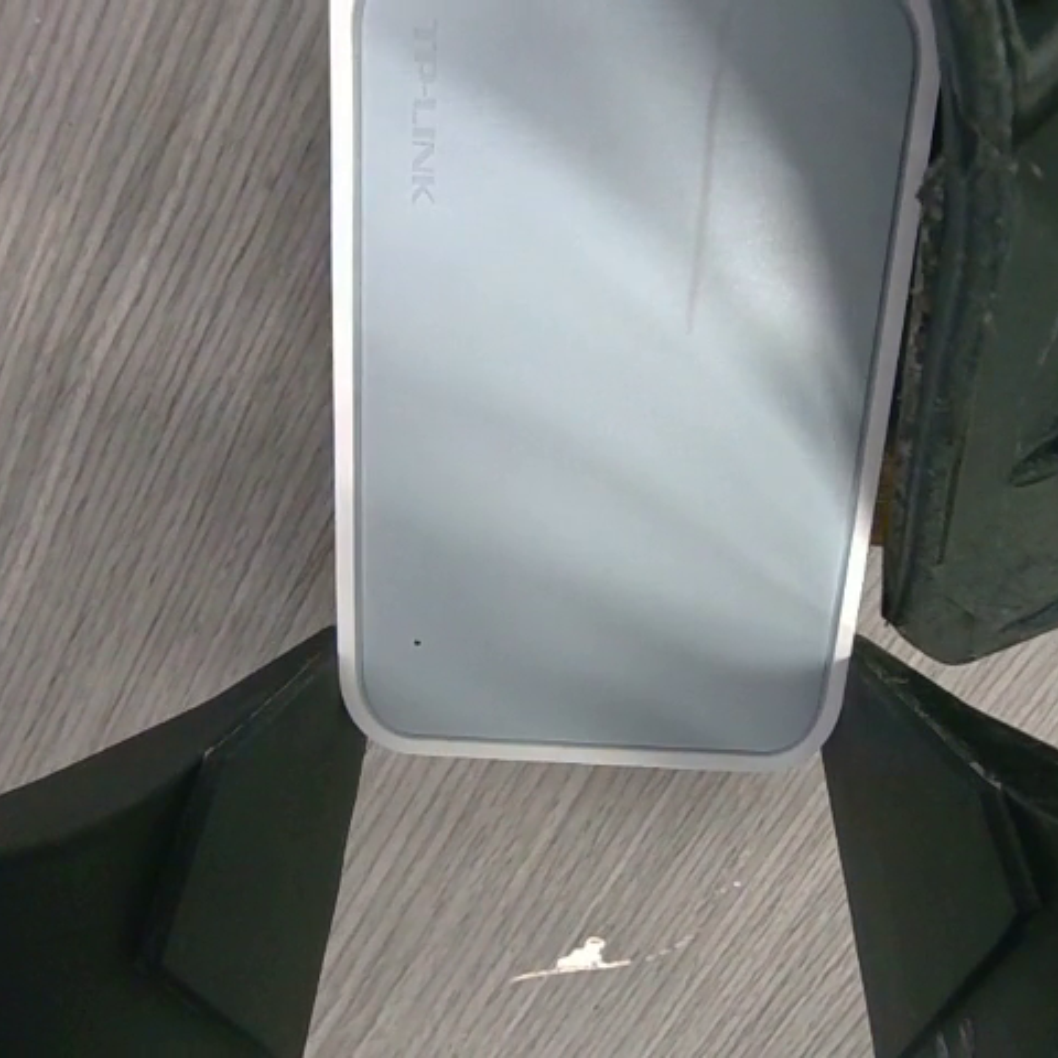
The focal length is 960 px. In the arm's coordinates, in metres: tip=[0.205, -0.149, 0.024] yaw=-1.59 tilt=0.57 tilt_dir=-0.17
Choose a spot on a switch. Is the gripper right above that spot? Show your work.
Switch: pixel (620, 375)
Going straight down, the gripper lands at: (585, 647)
Gap right in the image ≈ 0.003 m
Gap up in the image ≈ 0.045 m
Image right, in the arm's axes = (cos(yaw), sin(yaw)) = (cos(-1.59), sin(-1.59)) = (-0.019, -1.000)
Image up, in the arm's axes = (-sin(yaw), cos(yaw)) = (1.000, -0.019)
Move = gap right * image right + gap up * image up = 0.003 * (-0.019, -1.000) + 0.045 * (1.000, -0.019) = (0.045, -0.004) m
Goal = tip + move = (0.205, -0.149) + (0.045, -0.004) = (0.250, -0.153) m
Length of the move = sqrt(0.045^2 + (-0.004)^2) = 0.045 m
Lined up (within 0.02 m)? 0.045 >= 0.02, so no
